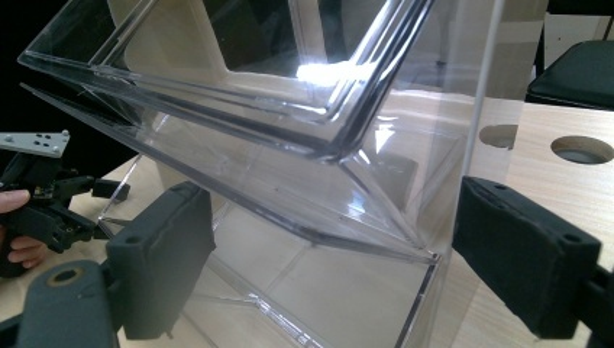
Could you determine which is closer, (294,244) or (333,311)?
(333,311)

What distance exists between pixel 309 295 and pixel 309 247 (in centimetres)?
4.8

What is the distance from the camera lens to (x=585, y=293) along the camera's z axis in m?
0.06

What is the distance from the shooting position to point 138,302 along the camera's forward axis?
0.219 ft

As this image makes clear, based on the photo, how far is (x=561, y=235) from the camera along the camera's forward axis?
65 mm

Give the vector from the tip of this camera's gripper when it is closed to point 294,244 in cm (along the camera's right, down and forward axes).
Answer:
(-2.0, 6.1, 18.9)

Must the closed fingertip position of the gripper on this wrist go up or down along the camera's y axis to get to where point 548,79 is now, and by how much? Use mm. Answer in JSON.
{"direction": "up", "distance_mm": 292}

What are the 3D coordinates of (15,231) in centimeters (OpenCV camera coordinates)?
(-30.7, 6.1, 33.0)

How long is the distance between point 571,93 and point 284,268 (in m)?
1.00

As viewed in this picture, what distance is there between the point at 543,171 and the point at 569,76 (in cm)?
88.2

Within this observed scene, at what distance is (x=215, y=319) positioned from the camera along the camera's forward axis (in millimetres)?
260

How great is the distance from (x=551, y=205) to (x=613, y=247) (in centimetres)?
5.2

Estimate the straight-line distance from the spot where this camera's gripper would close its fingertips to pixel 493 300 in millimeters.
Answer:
189

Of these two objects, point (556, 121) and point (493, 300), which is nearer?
point (493, 300)

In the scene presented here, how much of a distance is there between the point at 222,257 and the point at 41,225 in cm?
18.1

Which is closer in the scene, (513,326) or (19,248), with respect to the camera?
(513,326)

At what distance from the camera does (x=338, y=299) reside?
25.0cm

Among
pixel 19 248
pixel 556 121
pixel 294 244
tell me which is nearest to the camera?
pixel 294 244

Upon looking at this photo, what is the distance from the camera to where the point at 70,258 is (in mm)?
360

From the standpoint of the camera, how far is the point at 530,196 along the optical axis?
0.949ft

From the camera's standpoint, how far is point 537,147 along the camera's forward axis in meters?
0.34

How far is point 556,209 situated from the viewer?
0.27 meters

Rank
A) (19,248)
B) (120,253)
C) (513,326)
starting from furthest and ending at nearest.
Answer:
(19,248) → (513,326) → (120,253)

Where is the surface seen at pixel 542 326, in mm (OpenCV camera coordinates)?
(51, 33, 68)

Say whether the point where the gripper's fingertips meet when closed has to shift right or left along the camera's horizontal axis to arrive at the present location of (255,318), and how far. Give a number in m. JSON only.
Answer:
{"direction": "left", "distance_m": 0.050}

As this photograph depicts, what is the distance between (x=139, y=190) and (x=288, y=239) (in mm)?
247

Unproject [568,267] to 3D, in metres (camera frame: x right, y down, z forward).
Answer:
(0.053, 0.019, 0.063)
